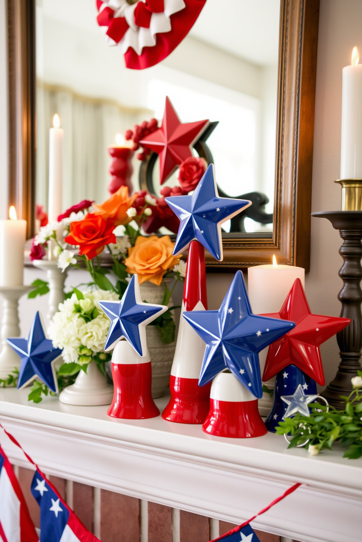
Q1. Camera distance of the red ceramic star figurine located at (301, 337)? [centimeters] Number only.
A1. 88.6

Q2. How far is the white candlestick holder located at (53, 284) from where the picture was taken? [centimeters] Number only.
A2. 118.4

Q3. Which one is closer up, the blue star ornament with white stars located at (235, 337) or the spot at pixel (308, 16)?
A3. blue star ornament with white stars located at (235, 337)

